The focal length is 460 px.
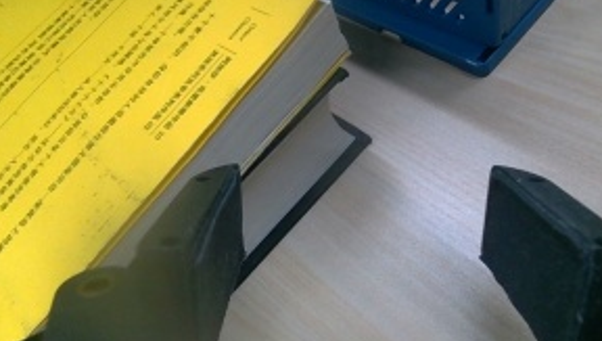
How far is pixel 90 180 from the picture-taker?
0.116 metres

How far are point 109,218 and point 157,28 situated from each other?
0.061 meters

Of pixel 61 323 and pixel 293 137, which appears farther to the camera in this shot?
pixel 293 137

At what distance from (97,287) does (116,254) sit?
0.036 metres

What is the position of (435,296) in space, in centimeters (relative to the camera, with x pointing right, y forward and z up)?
(3.8, 12.8, -3.6)

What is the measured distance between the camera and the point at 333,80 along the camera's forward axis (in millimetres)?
131

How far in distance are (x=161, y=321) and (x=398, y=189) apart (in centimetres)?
9.6

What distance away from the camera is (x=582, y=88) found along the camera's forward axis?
14.2 centimetres

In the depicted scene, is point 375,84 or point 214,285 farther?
point 375,84

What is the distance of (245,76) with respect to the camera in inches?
4.36

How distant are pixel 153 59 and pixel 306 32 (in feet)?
0.147

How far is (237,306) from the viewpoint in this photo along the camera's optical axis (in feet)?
0.487

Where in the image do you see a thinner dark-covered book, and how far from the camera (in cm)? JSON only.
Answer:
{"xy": [304, 170], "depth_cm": 15.2}

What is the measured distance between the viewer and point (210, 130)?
10.9 cm

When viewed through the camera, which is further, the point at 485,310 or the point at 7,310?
the point at 485,310

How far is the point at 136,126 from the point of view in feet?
0.389

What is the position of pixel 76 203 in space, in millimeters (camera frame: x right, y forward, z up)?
(-55, 114, -8)

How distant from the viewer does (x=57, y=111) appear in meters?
0.136
